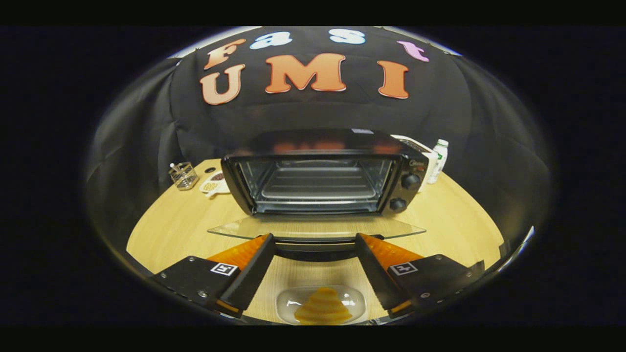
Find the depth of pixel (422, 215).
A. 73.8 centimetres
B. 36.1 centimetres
B.

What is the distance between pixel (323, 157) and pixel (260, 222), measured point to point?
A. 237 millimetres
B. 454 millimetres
A.

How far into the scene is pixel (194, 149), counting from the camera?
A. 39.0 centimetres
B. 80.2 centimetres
B.

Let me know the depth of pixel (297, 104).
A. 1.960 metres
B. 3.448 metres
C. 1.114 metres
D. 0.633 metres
D.

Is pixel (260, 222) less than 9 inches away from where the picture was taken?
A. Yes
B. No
B.

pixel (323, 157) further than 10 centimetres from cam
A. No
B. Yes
B.

